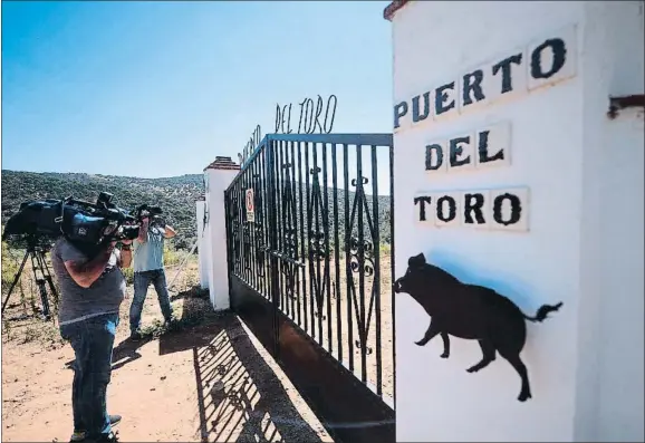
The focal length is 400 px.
Quick one: depth of the man holding camera at (x=89, y=327)? No need to be exact.
=> Estimated at 3.0 m.
Quick one: depth of the dark blue jeans at (x=92, y=372)? No need to be exact.
=> Estimated at 3.0 m.
Quick one: depth of the spot at pixel (x=414, y=225)? No need to be exact.
=> Estimated at 1.8 m.
Quick one: depth of the spot at pixel (x=602, y=337)? No need to be exact.
=> Estimated at 1.4 m.
Quick one: depth of the spot at pixel (x=590, y=148)? No need to be exact.
=> Estimated at 1.3 m.
Quick one: depth of the spot at pixel (x=595, y=163)? No need to be exact.
=> Estimated at 1.3 m.
Give an estimate of the distance between the dark blue jeans at (x=92, y=372) and the man holding camera at (x=89, y=327). No need to be exact.
=> approx 0.3 m
